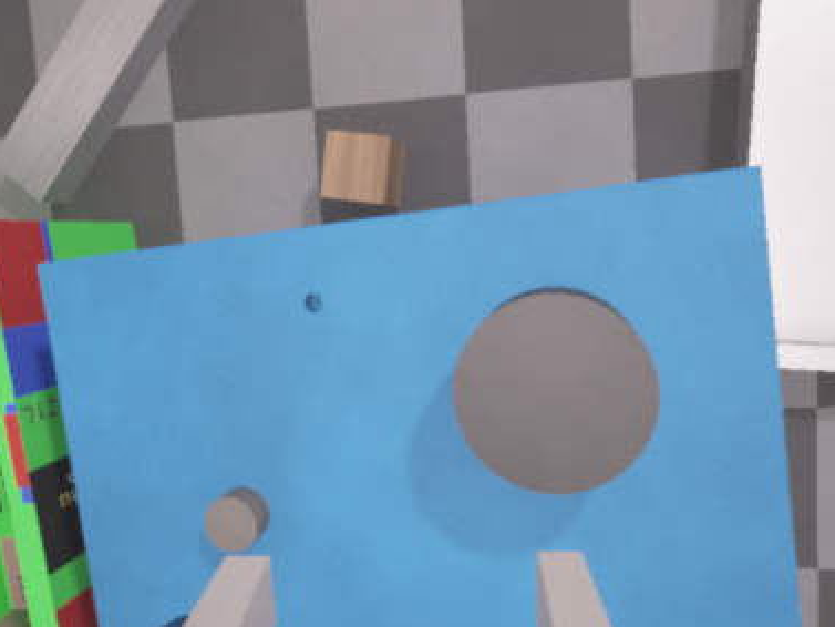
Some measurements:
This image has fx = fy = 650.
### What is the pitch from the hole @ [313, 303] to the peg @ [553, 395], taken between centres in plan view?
59 mm

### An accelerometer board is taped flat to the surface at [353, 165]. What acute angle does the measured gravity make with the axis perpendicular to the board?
0°

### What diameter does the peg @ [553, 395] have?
41 mm

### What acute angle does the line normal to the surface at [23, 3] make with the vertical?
0°

